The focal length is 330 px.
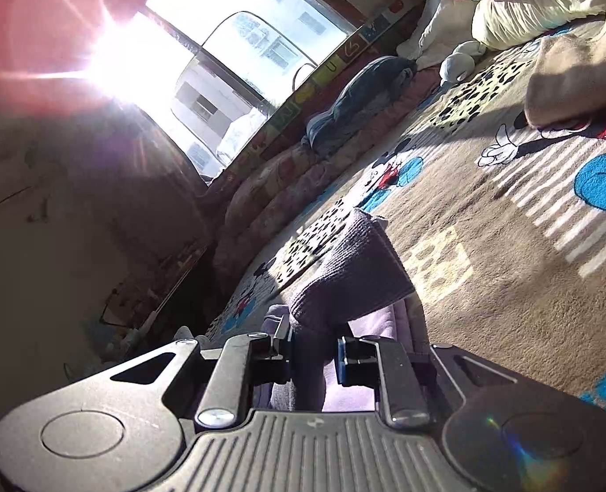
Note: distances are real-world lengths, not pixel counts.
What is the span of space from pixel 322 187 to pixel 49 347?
5.622ft

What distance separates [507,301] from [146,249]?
2.420 metres

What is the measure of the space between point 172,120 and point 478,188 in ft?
6.417

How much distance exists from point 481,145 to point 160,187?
1971 mm

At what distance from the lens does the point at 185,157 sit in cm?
186.4

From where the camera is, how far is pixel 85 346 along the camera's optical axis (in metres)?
1.566

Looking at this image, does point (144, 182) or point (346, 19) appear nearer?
point (346, 19)

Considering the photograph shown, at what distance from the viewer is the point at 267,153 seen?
1.791 m

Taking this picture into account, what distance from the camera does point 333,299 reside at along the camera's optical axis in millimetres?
111

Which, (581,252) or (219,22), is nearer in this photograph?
(581,252)

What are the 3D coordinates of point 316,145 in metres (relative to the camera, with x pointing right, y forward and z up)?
(0.054, 1.303, 0.411)

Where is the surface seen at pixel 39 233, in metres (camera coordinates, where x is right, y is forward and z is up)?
(-1.858, 1.778, 0.085)

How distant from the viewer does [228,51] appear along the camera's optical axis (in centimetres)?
168.9

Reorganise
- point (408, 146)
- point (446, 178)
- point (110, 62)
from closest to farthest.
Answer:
point (446, 178)
point (408, 146)
point (110, 62)

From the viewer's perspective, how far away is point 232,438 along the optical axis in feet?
0.169

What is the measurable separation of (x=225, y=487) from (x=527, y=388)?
6.6cm

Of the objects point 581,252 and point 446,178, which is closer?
point 581,252

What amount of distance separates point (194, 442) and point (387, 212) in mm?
588

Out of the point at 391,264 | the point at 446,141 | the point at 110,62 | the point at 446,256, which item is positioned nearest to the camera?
the point at 391,264

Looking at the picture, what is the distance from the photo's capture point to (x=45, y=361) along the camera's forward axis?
1.320 metres

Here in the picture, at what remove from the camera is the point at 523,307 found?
0.221 m

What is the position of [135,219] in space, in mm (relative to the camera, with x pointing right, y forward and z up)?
(-1202, 2155, 188)

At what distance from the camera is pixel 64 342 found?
148.3 centimetres
